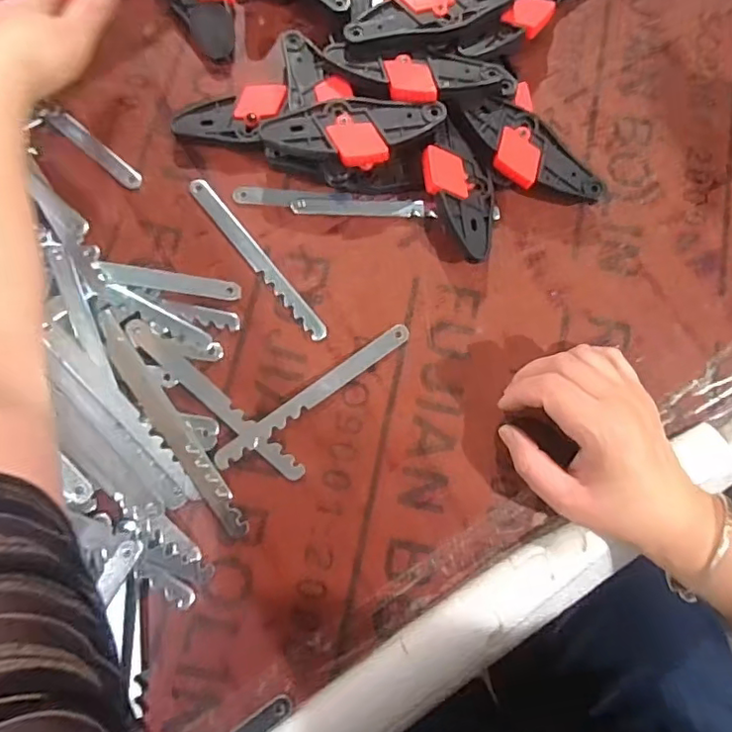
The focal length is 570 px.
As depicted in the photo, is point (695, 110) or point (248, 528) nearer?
point (248, 528)

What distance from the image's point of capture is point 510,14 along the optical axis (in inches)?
15.39

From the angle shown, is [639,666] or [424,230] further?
[639,666]

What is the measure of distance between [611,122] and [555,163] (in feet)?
0.246

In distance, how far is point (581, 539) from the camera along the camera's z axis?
1.192 feet

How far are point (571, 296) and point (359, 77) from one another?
216 mm

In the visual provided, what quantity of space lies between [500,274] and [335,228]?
12.1 cm

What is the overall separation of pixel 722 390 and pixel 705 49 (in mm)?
271

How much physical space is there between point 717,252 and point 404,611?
0.327 meters

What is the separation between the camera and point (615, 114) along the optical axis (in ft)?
1.354

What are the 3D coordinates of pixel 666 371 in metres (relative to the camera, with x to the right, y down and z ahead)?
(0.207, 0.002, 0.389)

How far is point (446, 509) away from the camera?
378 mm

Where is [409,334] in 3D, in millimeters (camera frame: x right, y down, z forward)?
(30, -23, 392)

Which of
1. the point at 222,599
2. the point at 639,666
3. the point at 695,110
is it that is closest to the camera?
the point at 222,599

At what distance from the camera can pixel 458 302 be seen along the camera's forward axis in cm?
39.6

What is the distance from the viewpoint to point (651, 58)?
1.369 ft

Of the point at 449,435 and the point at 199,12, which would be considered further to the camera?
the point at 199,12

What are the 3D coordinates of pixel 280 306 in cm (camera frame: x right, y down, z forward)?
(-5.8, -4.3, 39.6)

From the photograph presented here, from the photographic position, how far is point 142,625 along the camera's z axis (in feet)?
1.212

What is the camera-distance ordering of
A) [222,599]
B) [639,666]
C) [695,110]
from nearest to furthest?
[222,599] < [695,110] < [639,666]

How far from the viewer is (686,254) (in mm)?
398

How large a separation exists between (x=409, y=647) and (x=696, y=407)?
0.243 metres

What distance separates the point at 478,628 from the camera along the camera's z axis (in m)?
0.359
